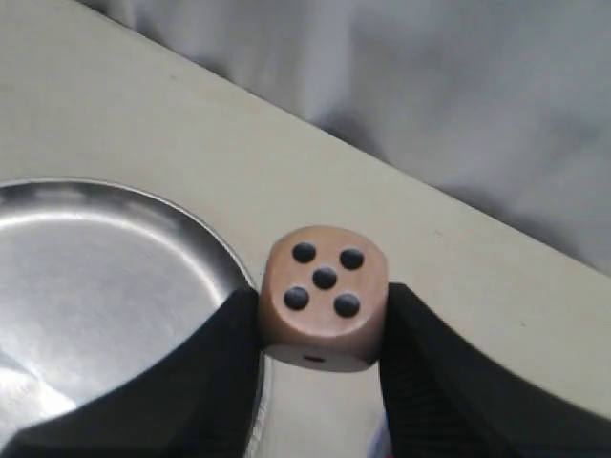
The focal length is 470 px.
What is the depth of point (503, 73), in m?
0.326
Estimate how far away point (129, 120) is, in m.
0.388
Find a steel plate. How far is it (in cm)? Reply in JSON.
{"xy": [87, 287], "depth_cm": 30.1}
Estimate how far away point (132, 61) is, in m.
0.423
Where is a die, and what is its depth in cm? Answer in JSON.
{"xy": [324, 305], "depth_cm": 10.4}
